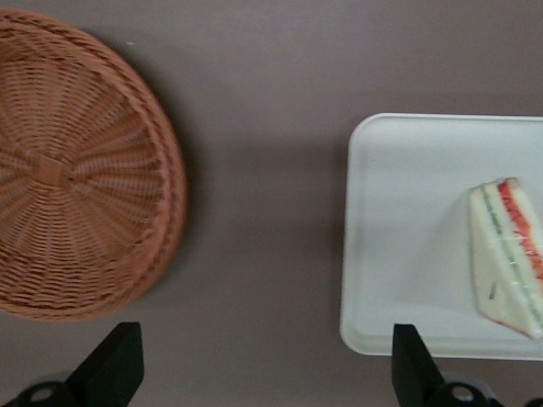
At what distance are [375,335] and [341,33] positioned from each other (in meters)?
0.321

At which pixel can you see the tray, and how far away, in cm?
[409, 208], 42.6 cm

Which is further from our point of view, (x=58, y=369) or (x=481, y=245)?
(x=58, y=369)

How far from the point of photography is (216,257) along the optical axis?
46.7 cm

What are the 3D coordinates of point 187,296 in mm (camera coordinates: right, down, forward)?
(-93, 104, 485)

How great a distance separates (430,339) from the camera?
46.7cm

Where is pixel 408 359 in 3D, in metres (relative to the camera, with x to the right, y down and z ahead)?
(0.040, 0.045, 0.121)

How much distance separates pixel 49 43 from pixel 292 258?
0.303 meters

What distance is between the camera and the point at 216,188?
1.453 ft

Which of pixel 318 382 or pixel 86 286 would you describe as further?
pixel 318 382

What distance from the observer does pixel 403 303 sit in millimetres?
457

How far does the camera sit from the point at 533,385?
47.0 cm

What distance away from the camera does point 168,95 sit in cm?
42.0

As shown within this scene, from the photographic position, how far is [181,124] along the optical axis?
1.401 ft

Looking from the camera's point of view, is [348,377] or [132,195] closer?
[132,195]

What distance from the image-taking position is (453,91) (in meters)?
0.388

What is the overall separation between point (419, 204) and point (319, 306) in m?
0.156
